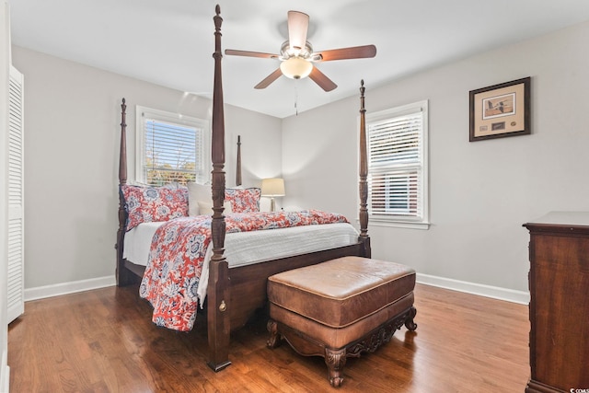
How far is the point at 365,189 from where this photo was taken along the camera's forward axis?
280 cm

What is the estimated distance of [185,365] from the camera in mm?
1748

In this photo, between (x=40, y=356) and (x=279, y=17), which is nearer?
(x=40, y=356)

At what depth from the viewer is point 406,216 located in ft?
11.8

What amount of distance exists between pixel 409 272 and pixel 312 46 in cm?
222

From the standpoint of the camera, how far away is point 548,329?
1236 millimetres

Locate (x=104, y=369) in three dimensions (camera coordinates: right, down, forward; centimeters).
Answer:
(-112, 102, 170)

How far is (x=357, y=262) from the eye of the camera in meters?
2.24

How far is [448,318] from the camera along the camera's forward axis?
2422mm

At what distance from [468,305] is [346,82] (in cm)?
283

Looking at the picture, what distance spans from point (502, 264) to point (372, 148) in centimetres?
199

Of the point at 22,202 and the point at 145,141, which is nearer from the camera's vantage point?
the point at 22,202

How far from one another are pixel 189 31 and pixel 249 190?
1868 millimetres

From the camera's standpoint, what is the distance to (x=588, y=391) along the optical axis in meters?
1.15

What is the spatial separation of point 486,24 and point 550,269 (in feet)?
7.31

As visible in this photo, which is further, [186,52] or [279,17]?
[186,52]

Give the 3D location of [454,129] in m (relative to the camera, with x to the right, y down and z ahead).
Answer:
(1.77, -0.74, 3.21)

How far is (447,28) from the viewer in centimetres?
253

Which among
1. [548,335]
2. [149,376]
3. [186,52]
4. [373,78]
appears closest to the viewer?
[548,335]

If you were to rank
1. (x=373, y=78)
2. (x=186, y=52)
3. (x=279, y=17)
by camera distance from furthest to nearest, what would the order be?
(x=373, y=78)
(x=186, y=52)
(x=279, y=17)

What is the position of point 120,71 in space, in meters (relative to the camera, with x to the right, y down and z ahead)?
(-2.03, -1.45, 3.37)

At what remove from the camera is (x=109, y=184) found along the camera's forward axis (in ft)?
11.1

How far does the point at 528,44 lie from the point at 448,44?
0.71m
